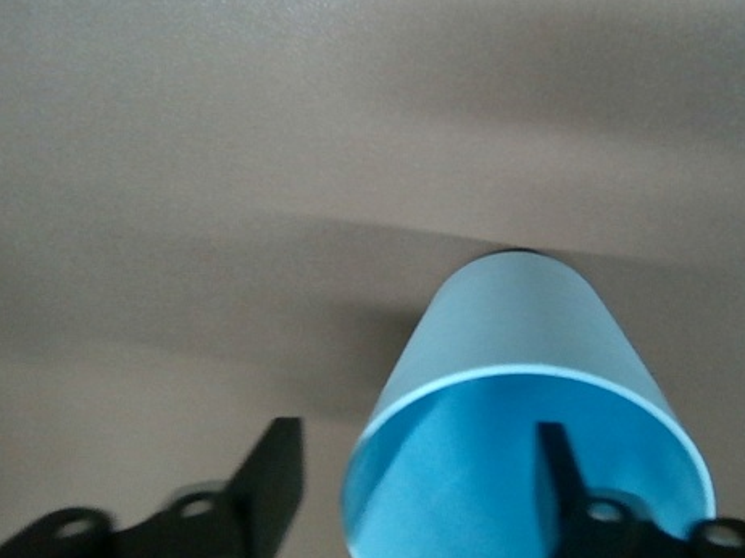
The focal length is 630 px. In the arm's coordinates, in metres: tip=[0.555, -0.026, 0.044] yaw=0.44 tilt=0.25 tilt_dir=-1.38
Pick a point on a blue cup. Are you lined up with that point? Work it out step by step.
Blue cup: at (518, 345)
Where the gripper would land: (417, 472)
Error right in the picture ≈ 0.025 m
Error up in the picture ≈ 0.050 m
Picture right, in the arm's axes = (cos(yaw), sin(yaw)) = (cos(0.44), sin(0.44)) = (0.905, 0.426)
Picture up, in the arm's axes = (-sin(yaw), cos(yaw)) = (-0.426, 0.905)
Move = error right · picture right + error up · picture up = 0.025 · (0.905, 0.426) + 0.050 · (-0.426, 0.905) = (0.001, 0.056) m
Target = tip + move = (0.555, -0.026) + (0.001, 0.056) = (0.556, 0.030) m
Distance to move = √(0.001² + 0.056²) = 0.056 m
Lined up (within 0.02 m)? 0.056 ≥ 0.02, so no
